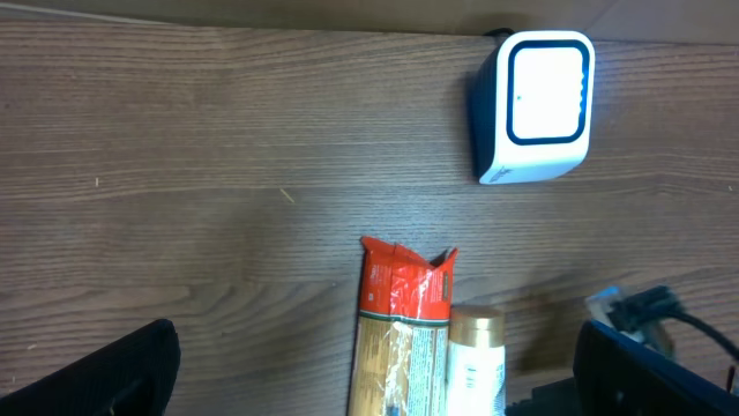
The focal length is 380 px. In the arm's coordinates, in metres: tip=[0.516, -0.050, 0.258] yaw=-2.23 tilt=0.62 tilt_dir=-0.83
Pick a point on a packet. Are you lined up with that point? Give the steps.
Packet: pixel (397, 335)
Where the gripper would land if lowered straight down: (334, 288)
Offset right in the picture ≈ 0.053 m
Offset up in the picture ≈ -0.037 m
Picture right, in the arm's axes = (cos(yaw), sin(yaw)) = (cos(-2.23), sin(-2.23)) = (-0.612, -0.790)
Picture up, in the arm's axes = (-sin(yaw), cos(yaw)) = (0.790, -0.612)
Move = offset right × picture right + offset up × picture up = 0.053 × (-0.612, -0.790) + (-0.037) × (0.790, -0.612) = (-0.062, -0.019) m
Target = tip + move = (0.516, -0.050) + (-0.062, -0.019) = (0.454, -0.069) m
Distance to move = √((-0.062)² + (-0.019)²) = 0.065 m
Lined up (within 0.02 m)? 0.065 ≥ 0.02, so no
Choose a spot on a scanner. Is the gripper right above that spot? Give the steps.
Scanner: pixel (537, 106)
Where the gripper would land if lowered straight down: (334, 288)
Offset right in the picture ≈ 0.167 m
Offset up in the picture ≈ 0.156 m
Picture right, in the arm's axes = (cos(yaw), sin(yaw)) = (cos(-2.23), sin(-2.23)) = (-0.612, -0.790)
Picture up, in the arm's axes = (-sin(yaw), cos(yaw)) = (0.790, -0.612)
Move = offset right × picture right + offset up × picture up = 0.167 × (-0.612, -0.790) + 0.156 × (0.790, -0.612) = (0.021, -0.227) m
Target = tip + move = (0.516, -0.050) + (0.021, -0.227) = (0.537, -0.277) m
Distance to move = √(0.021² + (-0.227)²) = 0.228 m
Lined up (within 0.02 m)? 0.228 ≥ 0.02, so no
